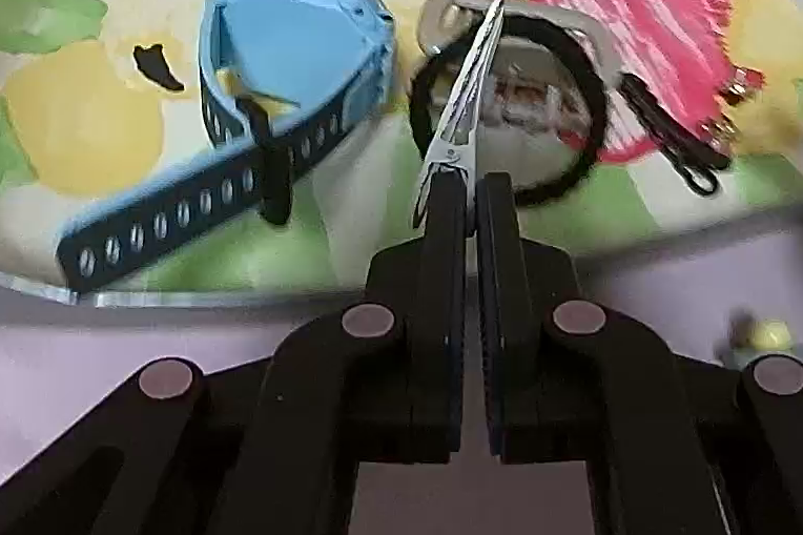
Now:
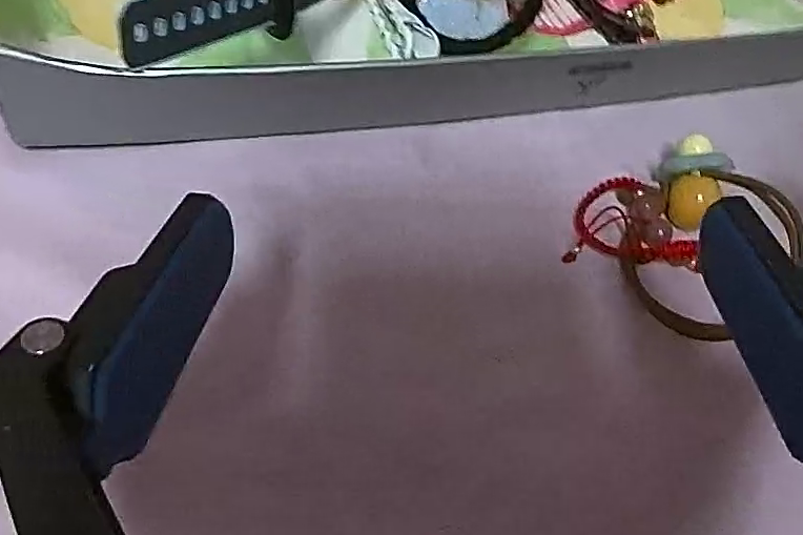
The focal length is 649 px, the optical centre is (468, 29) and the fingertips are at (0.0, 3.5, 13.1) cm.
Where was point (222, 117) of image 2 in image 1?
[202, 322]
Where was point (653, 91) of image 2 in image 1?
[726, 240]
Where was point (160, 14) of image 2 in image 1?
[110, 234]
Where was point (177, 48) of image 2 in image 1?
[137, 264]
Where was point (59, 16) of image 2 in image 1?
[13, 157]
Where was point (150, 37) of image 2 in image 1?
[99, 264]
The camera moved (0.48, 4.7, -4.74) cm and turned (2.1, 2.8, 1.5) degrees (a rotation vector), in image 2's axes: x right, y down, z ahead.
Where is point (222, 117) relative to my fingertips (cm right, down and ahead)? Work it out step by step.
Match in image 1: (202, 322)
Lens distortion: too large to triangulate
Depth ≈ 16.8 cm
Right of the camera ≈ -6.8 cm
Down from the camera ≈ 2.4 cm
Offset = (right, down, depth) - fingertips = (-6.8, 2.4, 16.8) - (0.0, 3.5, 13.1) = (-6.8, -1.1, 3.7) cm
Would closing now pinch that exact spot? no
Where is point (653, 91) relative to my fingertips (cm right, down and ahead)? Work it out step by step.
Match in image 1: (726, 240)
Lens distortion: too large to triangulate
Depth ≈ 22.7 cm
Right of the camera ≈ 6.7 cm
Down from the camera ≈ 2.3 cm
Offset = (right, down, depth) - fingertips = (6.7, 2.3, 22.7) - (0.0, 3.5, 13.1) = (6.7, -1.2, 9.6) cm
Would closing now pinch that exact spot? no
